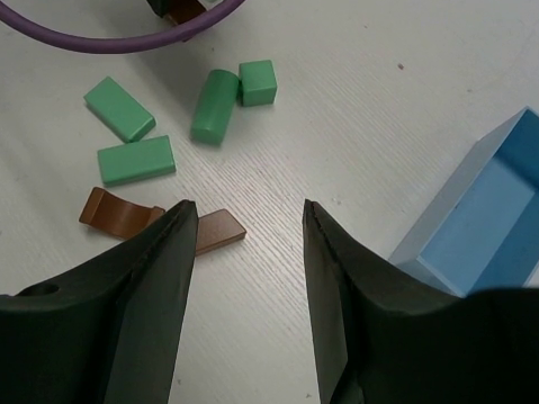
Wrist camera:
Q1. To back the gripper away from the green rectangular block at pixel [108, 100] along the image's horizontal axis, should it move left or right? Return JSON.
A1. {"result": "right"}

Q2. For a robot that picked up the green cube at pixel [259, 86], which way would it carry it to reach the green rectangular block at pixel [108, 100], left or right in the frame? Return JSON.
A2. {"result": "left"}

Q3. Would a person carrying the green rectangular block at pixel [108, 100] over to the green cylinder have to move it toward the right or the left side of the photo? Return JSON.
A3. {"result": "right"}

